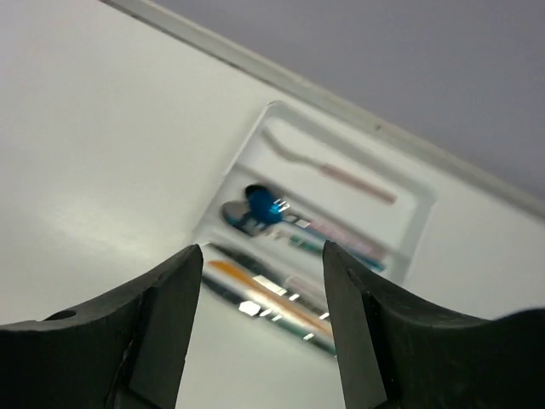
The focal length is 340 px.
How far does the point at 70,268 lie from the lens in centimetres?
38.8

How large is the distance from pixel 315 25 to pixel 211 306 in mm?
366

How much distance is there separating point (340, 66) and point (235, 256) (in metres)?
0.29

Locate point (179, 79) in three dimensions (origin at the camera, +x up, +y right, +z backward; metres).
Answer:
(0.175, -0.131, -0.462)

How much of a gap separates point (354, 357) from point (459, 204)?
0.46 meters

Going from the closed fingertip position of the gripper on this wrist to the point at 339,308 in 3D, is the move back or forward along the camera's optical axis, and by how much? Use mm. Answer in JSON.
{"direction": "back", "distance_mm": 34}

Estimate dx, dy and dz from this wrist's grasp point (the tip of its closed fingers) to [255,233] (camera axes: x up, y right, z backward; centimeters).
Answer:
(-1.4, -1.9, -27.2)

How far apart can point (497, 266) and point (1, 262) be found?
2.066 ft

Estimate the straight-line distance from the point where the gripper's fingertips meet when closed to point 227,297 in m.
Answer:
0.28

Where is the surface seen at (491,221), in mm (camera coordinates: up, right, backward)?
(-20, 314, -481)

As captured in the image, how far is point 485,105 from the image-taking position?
0.43 meters

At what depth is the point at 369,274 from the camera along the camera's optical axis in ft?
0.34

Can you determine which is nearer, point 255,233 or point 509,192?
point 255,233

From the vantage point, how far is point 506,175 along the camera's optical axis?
0.50 m

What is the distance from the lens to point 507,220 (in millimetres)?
484

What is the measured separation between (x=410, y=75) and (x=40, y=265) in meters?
0.51

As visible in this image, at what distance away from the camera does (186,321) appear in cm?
12.3

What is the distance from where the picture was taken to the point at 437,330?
1.80 inches

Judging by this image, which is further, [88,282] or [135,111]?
[135,111]

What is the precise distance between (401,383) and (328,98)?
1.541 feet

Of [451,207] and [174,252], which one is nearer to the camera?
[174,252]

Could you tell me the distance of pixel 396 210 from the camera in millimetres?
459

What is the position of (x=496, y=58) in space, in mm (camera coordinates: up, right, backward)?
(162, 242, -363)

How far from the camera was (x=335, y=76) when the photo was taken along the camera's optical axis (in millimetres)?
481

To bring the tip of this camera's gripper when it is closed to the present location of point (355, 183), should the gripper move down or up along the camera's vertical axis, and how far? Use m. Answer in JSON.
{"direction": "up", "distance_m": 0.051}
